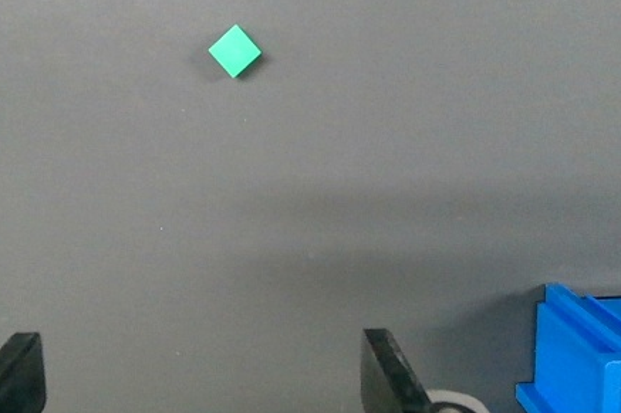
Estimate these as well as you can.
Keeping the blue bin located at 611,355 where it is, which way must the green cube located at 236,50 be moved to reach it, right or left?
Right

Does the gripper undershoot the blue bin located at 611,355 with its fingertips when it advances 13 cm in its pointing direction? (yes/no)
Yes

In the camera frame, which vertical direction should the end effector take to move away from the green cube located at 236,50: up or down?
Down

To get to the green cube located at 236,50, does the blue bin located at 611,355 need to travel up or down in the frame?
Up

